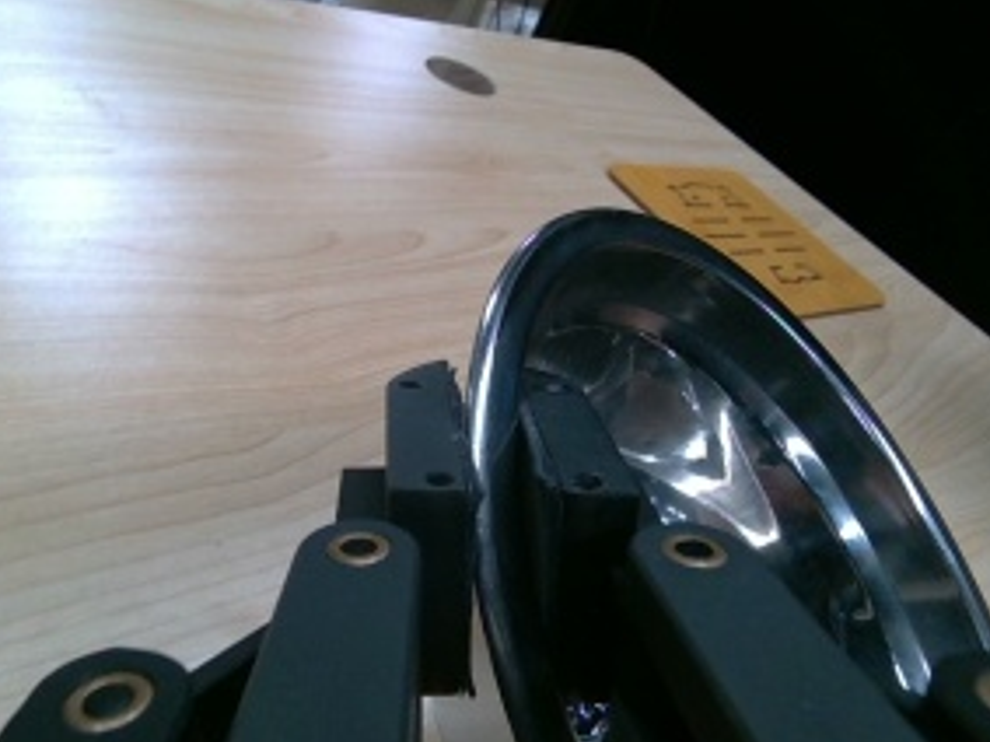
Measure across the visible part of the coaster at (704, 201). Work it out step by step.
True size ≈ 14.8 cm
Opposite edges: (655, 166), (859, 307)
Size in the image = √((859 − 655)² + (307 − 166)²) = 248 px
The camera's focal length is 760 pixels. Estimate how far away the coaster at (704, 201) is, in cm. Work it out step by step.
Distance = focal length × true size ÷ size in the image = 760 × 14.8 ÷ 248 = 45.4 cm
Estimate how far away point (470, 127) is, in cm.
43.4
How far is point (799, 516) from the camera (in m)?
0.185
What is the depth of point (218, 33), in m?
0.409
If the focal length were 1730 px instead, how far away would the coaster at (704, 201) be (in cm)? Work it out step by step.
Distance = focal length × true size ÷ size in the image = 1730 × 14.8 ÷ 248 = 103.2 cm
